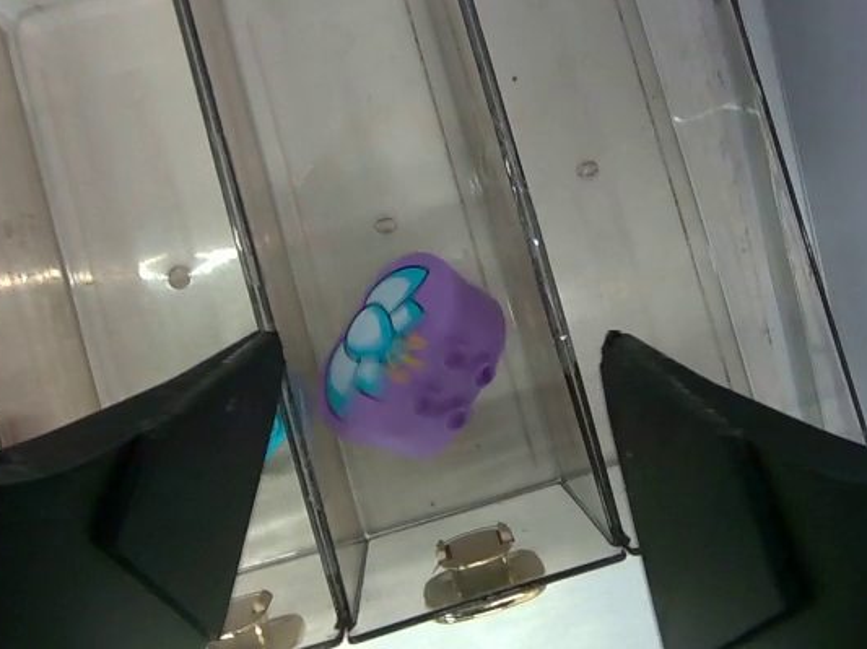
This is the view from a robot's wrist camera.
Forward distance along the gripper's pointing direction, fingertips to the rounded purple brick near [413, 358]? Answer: In the pointing direction, the distance still to close between the jaws and the rounded purple brick near [413, 358] is 2 centimeters.
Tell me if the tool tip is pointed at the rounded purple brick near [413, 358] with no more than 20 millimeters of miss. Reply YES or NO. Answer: NO
